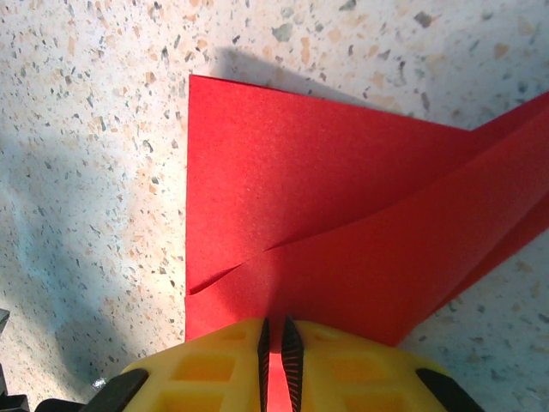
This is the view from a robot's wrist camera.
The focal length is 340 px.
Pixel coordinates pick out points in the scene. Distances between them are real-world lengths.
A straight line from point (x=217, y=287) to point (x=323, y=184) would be 4.8 centimetres long.
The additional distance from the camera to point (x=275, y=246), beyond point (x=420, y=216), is 2.1 centimetres.
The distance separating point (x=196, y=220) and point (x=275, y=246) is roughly 2.7 centimetres.
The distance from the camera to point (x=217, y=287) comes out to 10.0 centimetres.
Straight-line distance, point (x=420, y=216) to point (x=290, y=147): 3.1 centimetres.
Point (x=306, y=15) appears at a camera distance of 6.6 centimetres.
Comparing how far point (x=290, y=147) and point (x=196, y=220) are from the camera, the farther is point (x=196, y=220).
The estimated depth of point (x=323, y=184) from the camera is 7.3 centimetres.
